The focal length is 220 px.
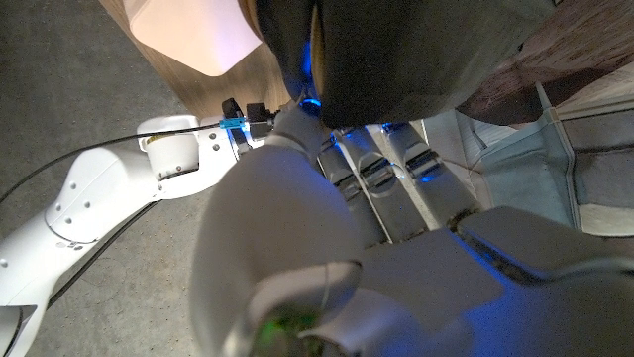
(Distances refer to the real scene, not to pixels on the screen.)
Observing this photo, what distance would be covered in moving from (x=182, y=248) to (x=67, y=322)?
322 millimetres

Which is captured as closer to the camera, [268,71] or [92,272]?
[268,71]

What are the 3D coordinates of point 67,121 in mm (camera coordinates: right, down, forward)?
(-731, -182, 642)

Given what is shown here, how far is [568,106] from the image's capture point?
0.395 metres

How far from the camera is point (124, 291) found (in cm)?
63.1

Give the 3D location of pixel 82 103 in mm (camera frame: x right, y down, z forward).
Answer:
(-702, -235, 655)

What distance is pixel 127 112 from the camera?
673mm

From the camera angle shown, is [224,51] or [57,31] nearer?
[224,51]

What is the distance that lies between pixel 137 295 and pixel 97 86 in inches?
23.12

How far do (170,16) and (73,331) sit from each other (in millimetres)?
840

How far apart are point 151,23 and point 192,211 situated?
61.5cm

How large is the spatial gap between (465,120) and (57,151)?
119.9cm

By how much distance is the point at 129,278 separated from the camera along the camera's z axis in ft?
2.094

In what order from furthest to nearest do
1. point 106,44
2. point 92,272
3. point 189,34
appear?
point 106,44
point 92,272
point 189,34

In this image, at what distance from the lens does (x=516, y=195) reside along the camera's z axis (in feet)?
1.823

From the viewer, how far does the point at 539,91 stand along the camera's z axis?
43.9 centimetres

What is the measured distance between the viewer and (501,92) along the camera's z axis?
0.524 metres

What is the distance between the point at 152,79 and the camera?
70.0 cm

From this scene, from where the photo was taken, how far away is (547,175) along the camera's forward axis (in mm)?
469

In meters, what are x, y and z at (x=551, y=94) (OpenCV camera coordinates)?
(0.444, -0.166, 0.419)

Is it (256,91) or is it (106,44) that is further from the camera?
(106,44)

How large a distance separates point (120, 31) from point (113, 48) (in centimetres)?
5.8

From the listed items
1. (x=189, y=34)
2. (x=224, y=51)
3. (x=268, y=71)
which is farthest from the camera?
(x=268, y=71)
